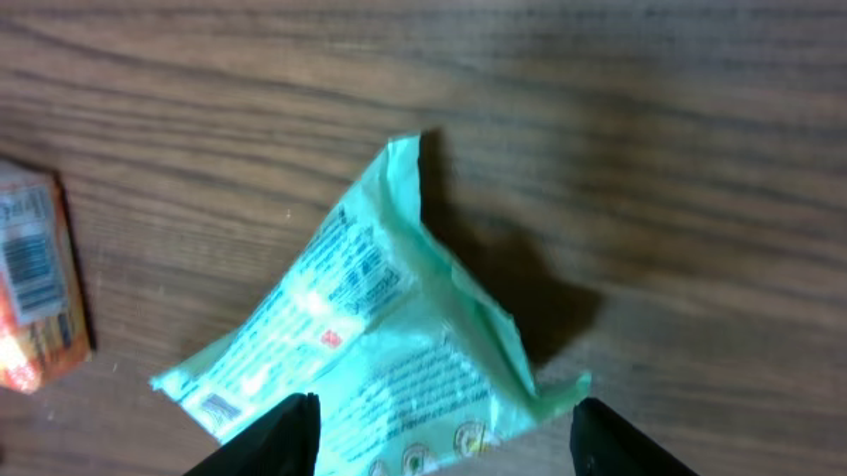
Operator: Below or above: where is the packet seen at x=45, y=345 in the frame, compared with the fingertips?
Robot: above
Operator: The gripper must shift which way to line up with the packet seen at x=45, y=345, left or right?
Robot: left
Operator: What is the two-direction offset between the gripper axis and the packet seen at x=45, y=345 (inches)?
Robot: left: 5.5 in, then down: 0.9 in
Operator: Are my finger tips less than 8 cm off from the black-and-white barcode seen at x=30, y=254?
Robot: no
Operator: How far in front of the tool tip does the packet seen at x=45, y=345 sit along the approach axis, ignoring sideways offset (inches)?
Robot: 2.2 in
